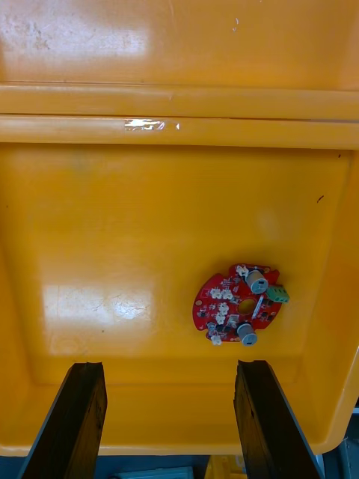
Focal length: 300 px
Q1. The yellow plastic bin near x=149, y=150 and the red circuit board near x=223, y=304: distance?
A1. Roughly 151 millimetres in a straight line.

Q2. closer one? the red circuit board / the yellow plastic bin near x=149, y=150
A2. The yellow plastic bin, it seems.

